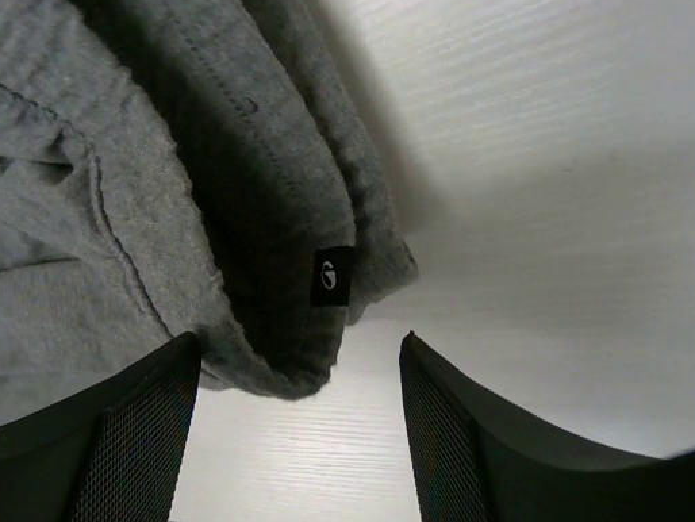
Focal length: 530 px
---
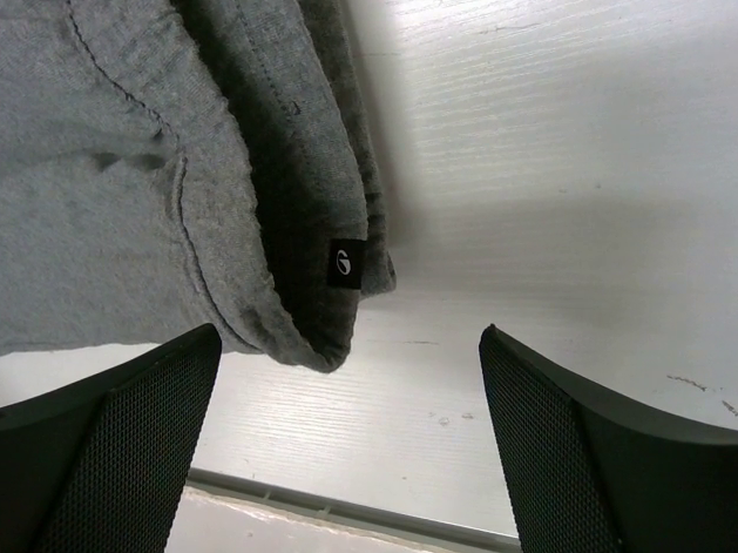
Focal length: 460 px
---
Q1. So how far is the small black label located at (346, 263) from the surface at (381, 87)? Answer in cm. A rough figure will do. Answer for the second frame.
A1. 6 centimetres

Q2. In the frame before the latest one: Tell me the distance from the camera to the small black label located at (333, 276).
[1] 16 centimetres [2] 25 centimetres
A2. [1] 16 centimetres

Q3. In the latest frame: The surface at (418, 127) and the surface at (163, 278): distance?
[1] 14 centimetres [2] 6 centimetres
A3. [1] 14 centimetres

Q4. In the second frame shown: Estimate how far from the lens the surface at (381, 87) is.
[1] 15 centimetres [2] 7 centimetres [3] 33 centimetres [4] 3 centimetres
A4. [1] 15 centimetres

